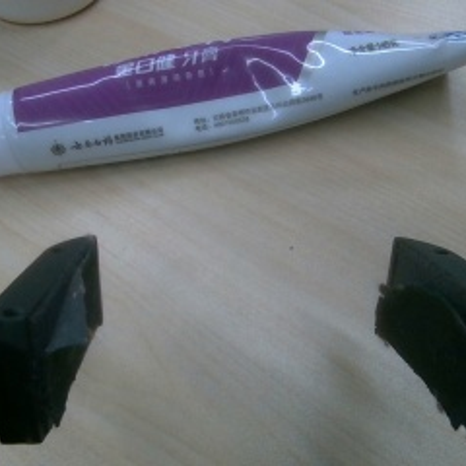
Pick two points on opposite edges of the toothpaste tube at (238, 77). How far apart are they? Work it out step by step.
Physical span ~ 3.5 cm
Endpoints: (231, 40), (250, 137)
Span in pixels = sqrt((250 - 231)**2 + (137 - 40)**2) = 99 px
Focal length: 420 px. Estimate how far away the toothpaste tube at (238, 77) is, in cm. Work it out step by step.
Distance from the camera = focal length * physical span / span in pixels = 420 * 3.5 / 99 = 14.8 cm
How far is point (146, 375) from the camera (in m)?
0.12
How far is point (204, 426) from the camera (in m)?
0.11
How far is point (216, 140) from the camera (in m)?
0.15
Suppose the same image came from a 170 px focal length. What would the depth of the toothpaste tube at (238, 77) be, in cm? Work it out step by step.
Distance from the camera = focal length * physical span / span in pixels = 170 * 3.5 / 99 = 6.0 cm
